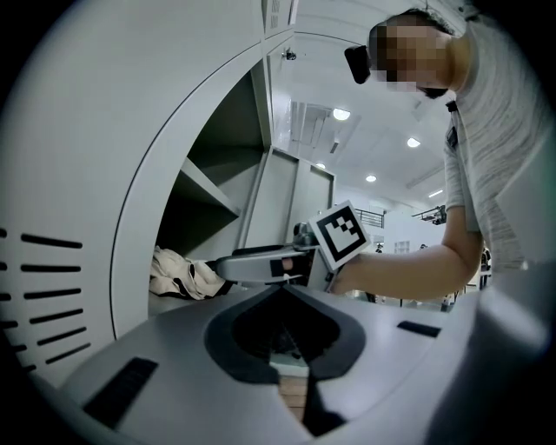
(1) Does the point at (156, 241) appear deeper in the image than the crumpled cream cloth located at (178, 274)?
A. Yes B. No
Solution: A. Yes
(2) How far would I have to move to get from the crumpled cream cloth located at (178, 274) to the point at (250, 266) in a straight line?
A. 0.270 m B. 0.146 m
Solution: B. 0.146 m
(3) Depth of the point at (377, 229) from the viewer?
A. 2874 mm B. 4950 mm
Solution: B. 4950 mm
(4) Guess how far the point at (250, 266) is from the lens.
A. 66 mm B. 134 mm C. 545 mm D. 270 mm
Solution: B. 134 mm
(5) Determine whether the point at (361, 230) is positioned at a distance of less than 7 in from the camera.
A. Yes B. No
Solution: A. Yes
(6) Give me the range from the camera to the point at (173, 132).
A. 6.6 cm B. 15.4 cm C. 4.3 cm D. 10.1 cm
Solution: A. 6.6 cm
